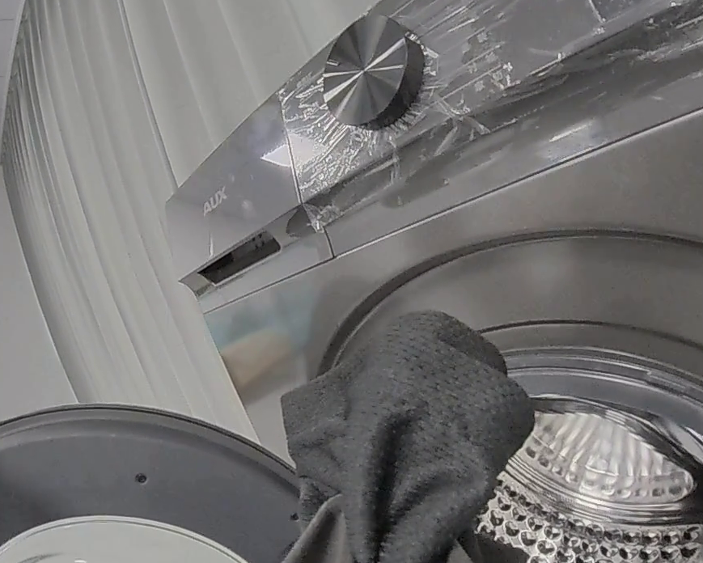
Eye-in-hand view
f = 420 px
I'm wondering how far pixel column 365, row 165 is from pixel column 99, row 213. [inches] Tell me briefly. The straight-line distance between pixel column 99, row 213 and pixel column 365, row 165 is 71.6 inches.
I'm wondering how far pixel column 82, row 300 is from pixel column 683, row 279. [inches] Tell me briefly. The straight-line distance between pixel column 683, row 279 and pixel column 82, row 300 is 105.5 inches.
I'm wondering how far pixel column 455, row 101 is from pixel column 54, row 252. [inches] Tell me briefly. The straight-line distance between pixel column 54, row 252 and pixel column 455, row 101 is 118.8 inches.
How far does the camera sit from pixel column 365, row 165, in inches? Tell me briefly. The depth of pixel column 365, row 165 is 9.1 inches.
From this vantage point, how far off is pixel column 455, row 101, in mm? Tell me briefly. In camera coordinates, pixel column 455, row 101 has a depth of 188 millimeters.
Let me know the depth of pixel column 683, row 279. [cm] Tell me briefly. The distance from the camera to pixel column 683, row 279 is 15.8 centimeters.
